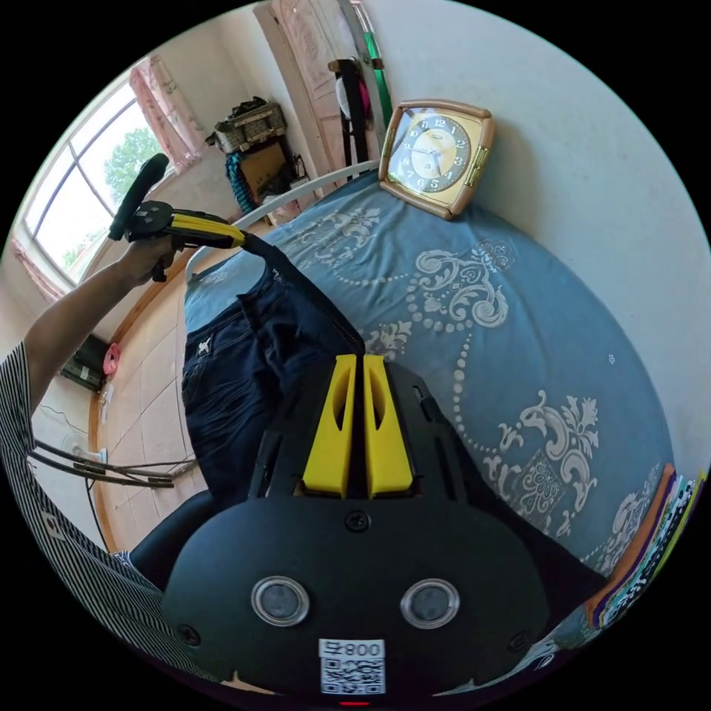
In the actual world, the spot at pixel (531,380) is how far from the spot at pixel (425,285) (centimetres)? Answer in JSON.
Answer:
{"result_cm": 40.6}
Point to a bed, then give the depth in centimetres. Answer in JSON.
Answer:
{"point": [518, 355], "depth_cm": 45.4}
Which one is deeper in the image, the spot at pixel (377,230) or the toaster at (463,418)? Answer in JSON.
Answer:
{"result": null}
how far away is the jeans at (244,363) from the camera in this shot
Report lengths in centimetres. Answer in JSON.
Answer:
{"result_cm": 57.1}
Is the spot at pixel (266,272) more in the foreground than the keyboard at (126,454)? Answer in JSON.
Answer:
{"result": null}
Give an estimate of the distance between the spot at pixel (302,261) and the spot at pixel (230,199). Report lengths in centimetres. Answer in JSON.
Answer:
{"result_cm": 319.5}
